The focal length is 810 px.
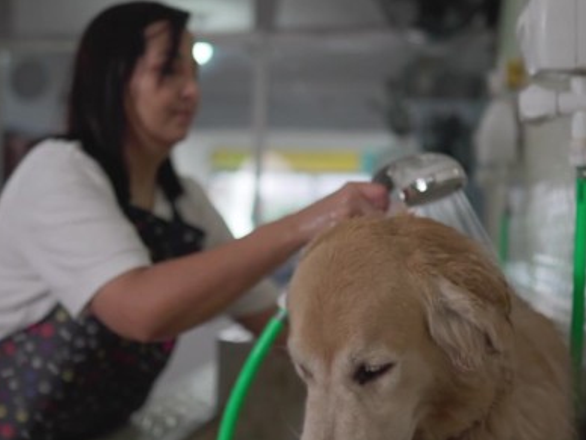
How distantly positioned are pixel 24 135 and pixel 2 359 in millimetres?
2607

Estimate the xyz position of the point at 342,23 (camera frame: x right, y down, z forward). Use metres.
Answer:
(0.19, -0.76, 3.16)

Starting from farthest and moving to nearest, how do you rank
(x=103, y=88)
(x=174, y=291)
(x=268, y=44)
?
1. (x=268, y=44)
2. (x=103, y=88)
3. (x=174, y=291)

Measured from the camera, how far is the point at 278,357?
4.50 feet

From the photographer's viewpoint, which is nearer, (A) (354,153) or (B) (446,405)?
(B) (446,405)

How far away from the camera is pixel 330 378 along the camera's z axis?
0.68 meters

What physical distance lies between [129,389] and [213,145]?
489cm

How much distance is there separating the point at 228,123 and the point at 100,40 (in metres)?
4.51

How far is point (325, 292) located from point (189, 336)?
3.09m

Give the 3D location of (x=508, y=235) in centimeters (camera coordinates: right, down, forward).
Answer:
(51, 4, 193)

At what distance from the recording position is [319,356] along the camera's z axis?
689mm

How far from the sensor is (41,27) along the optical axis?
3284mm

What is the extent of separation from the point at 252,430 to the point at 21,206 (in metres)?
0.56

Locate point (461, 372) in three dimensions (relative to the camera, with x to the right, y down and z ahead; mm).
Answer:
(139, 126, 674)

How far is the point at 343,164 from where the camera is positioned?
5844 mm

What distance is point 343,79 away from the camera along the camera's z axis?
4295 mm

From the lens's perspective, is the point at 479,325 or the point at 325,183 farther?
the point at 325,183

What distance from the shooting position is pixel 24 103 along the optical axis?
11.7 feet

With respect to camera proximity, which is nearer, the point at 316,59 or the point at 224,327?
the point at 224,327

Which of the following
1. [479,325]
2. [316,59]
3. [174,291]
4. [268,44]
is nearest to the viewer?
[479,325]

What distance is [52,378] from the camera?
106 cm

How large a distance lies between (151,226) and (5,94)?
2583 millimetres

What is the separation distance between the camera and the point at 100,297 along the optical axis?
962mm
